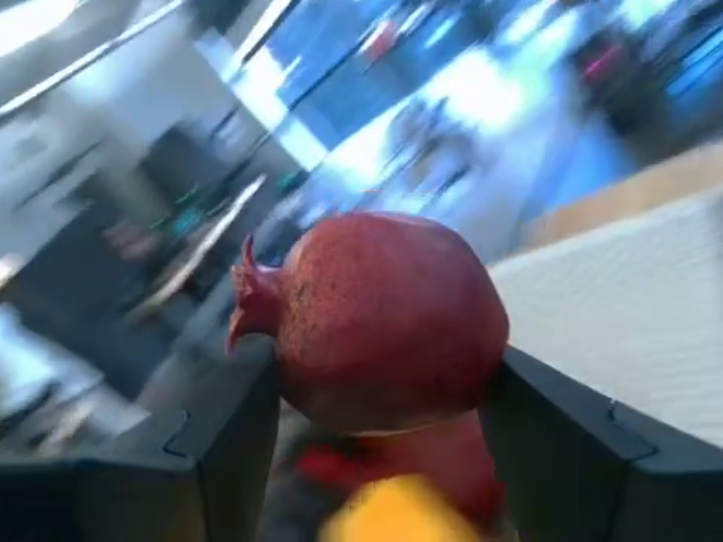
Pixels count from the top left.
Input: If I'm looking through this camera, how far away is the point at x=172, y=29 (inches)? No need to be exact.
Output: 150 in
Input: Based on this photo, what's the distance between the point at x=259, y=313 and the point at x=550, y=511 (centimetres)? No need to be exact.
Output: 6 cm
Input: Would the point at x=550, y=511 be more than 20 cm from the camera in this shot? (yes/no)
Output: no
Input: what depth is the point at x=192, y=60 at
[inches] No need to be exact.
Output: 151 in
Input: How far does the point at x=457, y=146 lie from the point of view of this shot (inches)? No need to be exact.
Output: 127 in
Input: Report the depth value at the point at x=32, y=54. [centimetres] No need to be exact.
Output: 335 cm
